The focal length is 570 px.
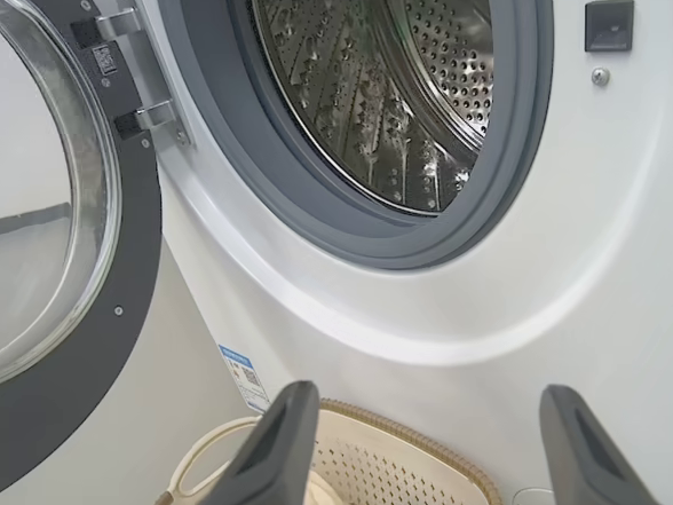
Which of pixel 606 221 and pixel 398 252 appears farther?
pixel 398 252

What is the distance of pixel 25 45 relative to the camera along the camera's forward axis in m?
0.472

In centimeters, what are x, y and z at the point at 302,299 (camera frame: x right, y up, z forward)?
(-3.1, -4.5, 53.7)

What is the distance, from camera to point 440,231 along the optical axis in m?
0.380

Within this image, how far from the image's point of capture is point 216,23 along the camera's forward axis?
0.487m

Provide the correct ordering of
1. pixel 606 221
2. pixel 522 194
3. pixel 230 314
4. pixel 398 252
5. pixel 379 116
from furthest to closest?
pixel 230 314 > pixel 379 116 > pixel 398 252 > pixel 522 194 > pixel 606 221

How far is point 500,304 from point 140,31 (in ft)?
1.189

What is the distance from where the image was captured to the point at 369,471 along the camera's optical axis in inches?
21.71

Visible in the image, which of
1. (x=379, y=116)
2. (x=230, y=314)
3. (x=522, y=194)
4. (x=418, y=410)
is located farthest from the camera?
(x=230, y=314)

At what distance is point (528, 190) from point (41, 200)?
40.7cm

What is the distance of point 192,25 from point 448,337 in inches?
12.28

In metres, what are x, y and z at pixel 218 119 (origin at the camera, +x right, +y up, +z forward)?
(-0.097, 0.109, 0.499)

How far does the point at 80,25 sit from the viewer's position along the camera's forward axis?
48.3cm

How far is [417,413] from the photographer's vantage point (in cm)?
49.0

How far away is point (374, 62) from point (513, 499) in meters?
0.438

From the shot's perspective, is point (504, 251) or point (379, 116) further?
point (379, 116)

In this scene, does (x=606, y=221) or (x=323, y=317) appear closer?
(x=606, y=221)

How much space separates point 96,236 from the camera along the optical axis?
524 mm

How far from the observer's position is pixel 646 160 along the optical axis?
257 mm

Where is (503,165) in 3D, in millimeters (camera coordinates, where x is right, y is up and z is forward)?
(95, 50, 321)

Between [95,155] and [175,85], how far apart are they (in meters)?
0.089

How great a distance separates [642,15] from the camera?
0.778ft

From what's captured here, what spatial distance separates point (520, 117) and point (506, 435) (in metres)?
0.246
